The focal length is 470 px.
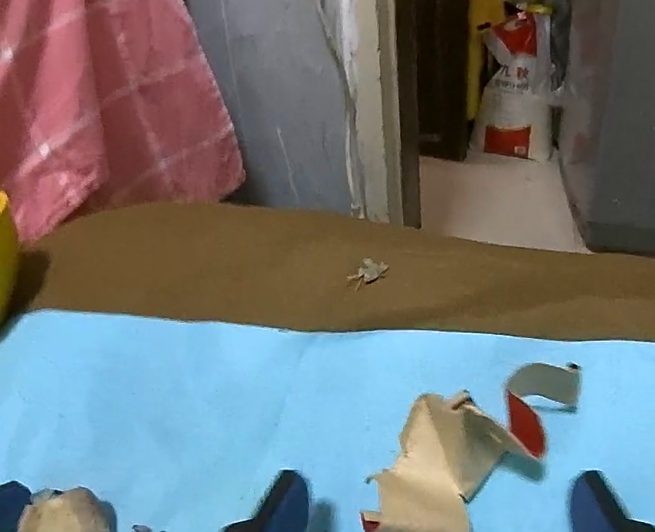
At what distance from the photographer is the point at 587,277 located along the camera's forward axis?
0.156 meters

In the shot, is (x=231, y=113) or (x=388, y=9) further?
(x=231, y=113)

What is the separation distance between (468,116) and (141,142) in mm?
1132

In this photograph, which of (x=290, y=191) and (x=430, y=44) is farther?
(x=430, y=44)

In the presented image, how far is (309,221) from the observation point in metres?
0.230

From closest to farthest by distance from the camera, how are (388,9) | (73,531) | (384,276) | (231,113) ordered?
(73,531)
(384,276)
(388,9)
(231,113)

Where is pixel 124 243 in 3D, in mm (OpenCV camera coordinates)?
(-122, -18, 264)

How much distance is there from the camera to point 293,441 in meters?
0.139

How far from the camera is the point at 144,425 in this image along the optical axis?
160 mm

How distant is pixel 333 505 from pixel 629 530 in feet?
0.264

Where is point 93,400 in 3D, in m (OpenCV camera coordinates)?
(-0.101, 0.050, 0.174)

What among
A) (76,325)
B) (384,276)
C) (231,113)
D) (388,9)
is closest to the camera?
(384,276)

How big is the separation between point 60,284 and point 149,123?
0.302 m

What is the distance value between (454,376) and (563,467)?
44 millimetres

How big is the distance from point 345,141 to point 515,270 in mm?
489

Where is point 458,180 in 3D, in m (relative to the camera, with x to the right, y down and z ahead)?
(0.370, -0.256, 1.322)

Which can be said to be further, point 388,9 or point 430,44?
point 430,44

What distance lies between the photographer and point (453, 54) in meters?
1.240

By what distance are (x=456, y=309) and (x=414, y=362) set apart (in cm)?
2.7

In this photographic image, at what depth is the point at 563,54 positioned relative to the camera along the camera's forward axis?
119.5cm

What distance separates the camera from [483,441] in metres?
0.109

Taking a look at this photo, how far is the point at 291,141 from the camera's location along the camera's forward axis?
25.47 inches

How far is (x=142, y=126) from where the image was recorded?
0.493 m
